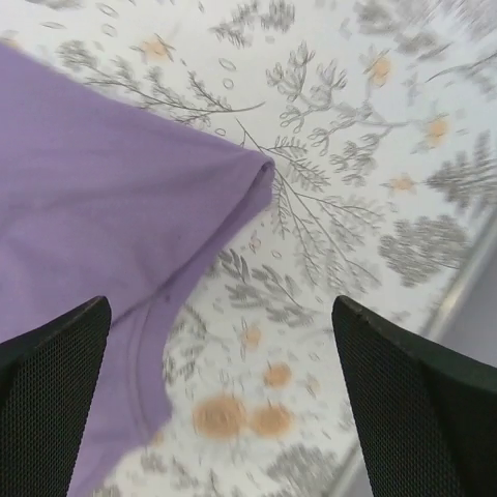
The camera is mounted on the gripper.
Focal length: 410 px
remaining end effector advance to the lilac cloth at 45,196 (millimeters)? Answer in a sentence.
In the pointing direction, the distance still to close between the jaws and the lilac cloth at 45,196 is 116 mm.
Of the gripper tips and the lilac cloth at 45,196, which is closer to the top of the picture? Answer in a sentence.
The lilac cloth at 45,196 is nearer the top of the picture than the gripper tips.
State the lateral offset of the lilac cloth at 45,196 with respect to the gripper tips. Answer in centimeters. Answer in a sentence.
In the left-right direction, the lilac cloth at 45,196 is displaced from the claw by 11.6 cm left.
